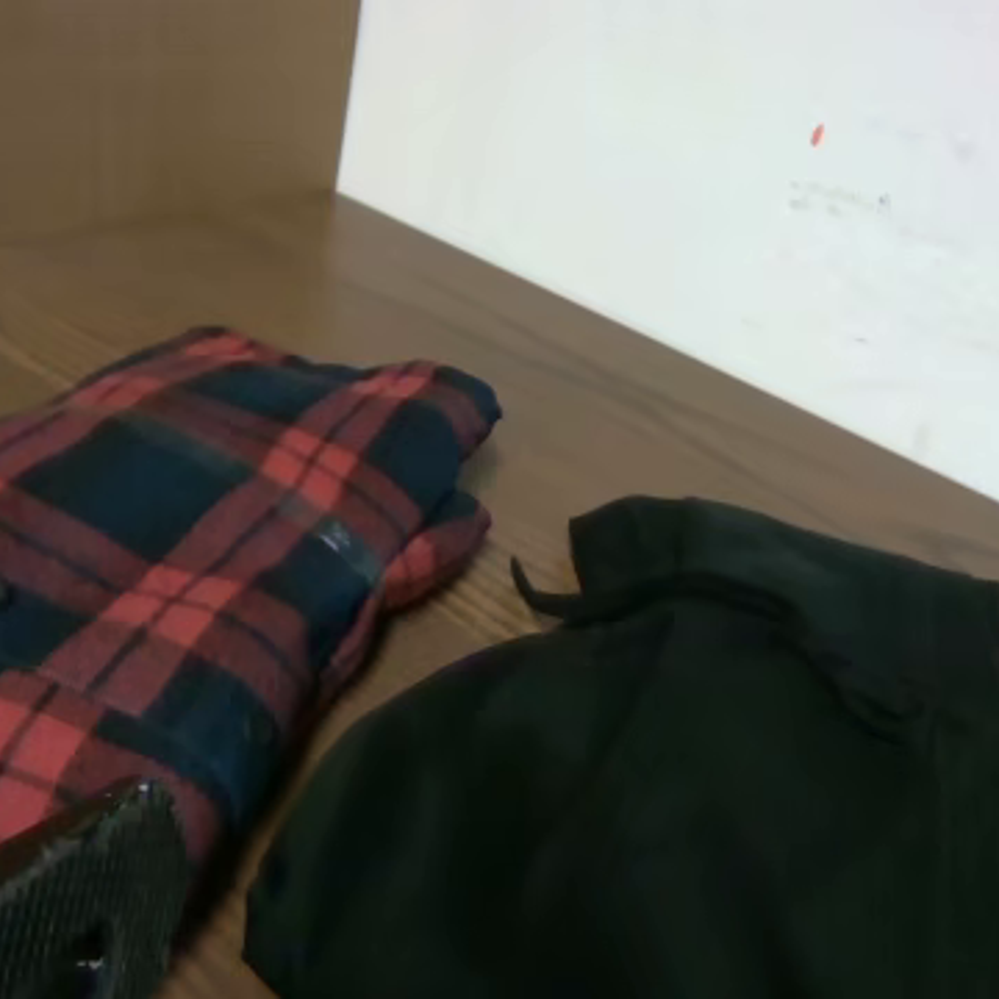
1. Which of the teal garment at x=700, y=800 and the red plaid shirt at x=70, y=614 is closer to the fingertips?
the teal garment
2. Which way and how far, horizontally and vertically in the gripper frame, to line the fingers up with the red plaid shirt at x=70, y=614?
13.8 cm to the left / 6.0 cm down
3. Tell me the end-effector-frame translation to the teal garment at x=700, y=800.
3.1 cm to the right / 11.3 cm down / 11.8 cm forward
